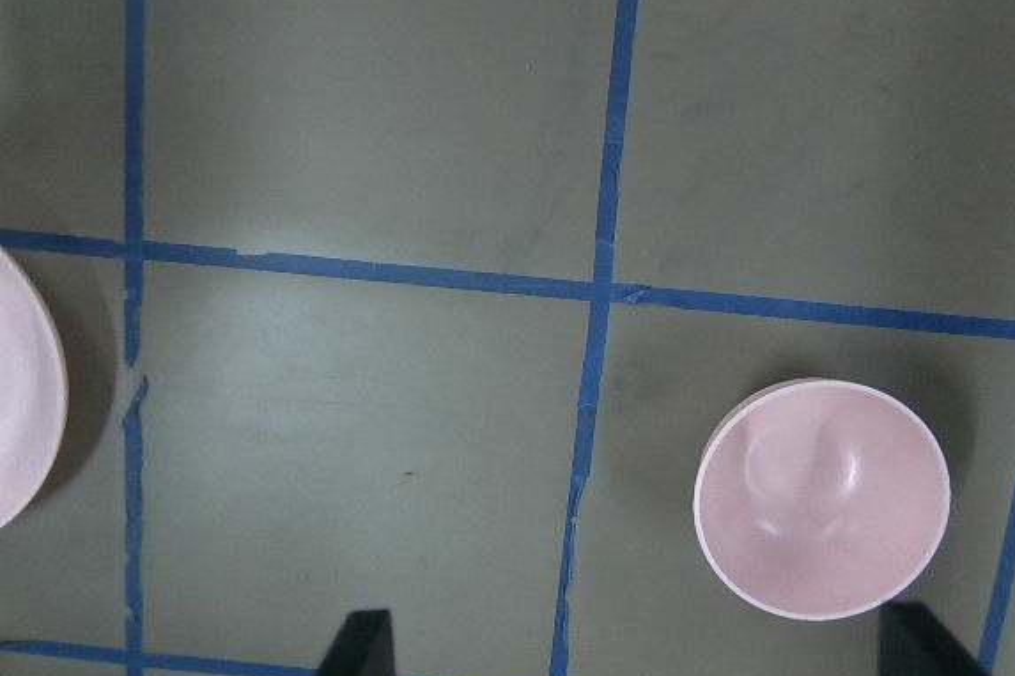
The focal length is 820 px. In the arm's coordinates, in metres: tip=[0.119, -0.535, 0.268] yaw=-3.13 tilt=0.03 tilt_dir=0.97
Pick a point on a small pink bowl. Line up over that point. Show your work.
Small pink bowl: at (821, 501)
Spot straight below the gripper: (607, 373)
Offset right in the image ≈ 0.113 m
Offset up in the image ≈ -0.074 m
Image right, in the arm's axes = (cos(yaw), sin(yaw)) = (cos(-3.13), sin(-3.13)) = (-1.000, -0.012)
Image up, in the arm's axes = (-sin(yaw), cos(yaw)) = (0.012, -1.000)
Move = offset right × image right + offset up × image up = 0.113 × (-1.000, -0.012) + (-0.074) × (0.012, -1.000) = (-0.114, 0.073) m
New position = tip + move = (0.119, -0.535) + (-0.114, 0.073) = (0.005, -0.462) m
Length of the move = √((-0.114)² + 0.073²) = 0.135 m
Already lined up (within 0.02 m)? 0.135 ≥ 0.02, so no
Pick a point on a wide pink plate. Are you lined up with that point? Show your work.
Wide pink plate: at (32, 374)
Spot straight below the gripper: (607, 373)
Offset right in the image ≈ -0.306 m
Offset up in the image ≈ 0.007 m
Image right, in the arm's axes = (cos(yaw), sin(yaw)) = (cos(-3.13), sin(-3.13)) = (-1.000, -0.012)
Image up, in the arm's axes = (-sin(yaw), cos(yaw)) = (0.012, -1.000)
Move = offset right × image right + offset up × image up = -0.306 × (-1.000, -0.012) + 0.007 × (0.012, -1.000) = (0.306, -0.003) m
New position = tip + move = (0.119, -0.535) + (0.306, -0.003) = (0.425, -0.538) m
Length of the move = √(0.306² + (-0.003)²) = 0.306 m
Lined up (within 0.02 m)? 0.306 ≥ 0.02, so no
